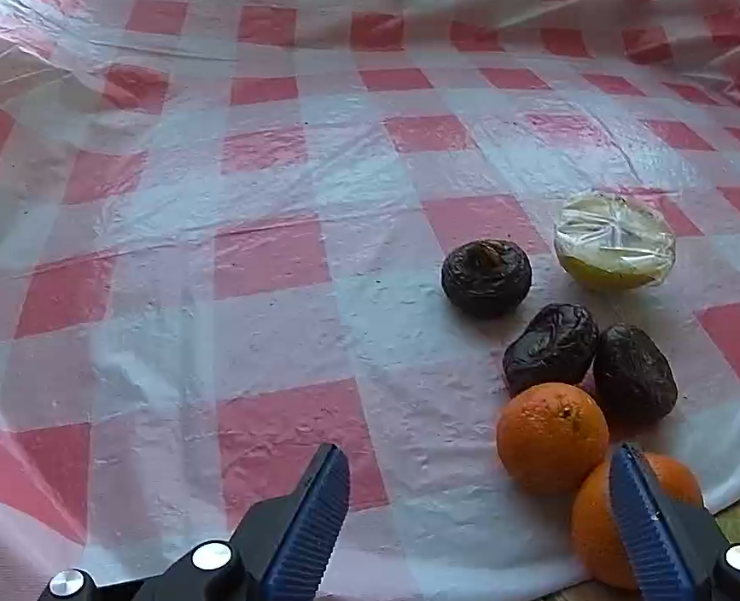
**How far off is point (x=290, y=188) from whoever took this picture, in mm?**
304 mm

**Depth reading at point (x=672, y=40), in mm?**
515 mm

**For this image, determine the depth of point (x=714, y=313). Report lengths in mm.**
230 mm

